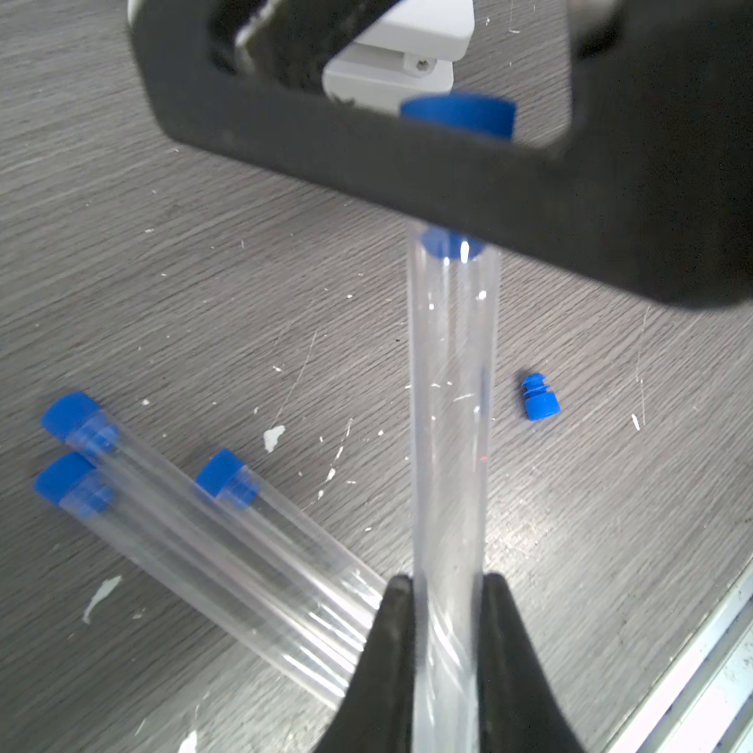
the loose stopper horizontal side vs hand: right
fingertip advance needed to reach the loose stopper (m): 0.114
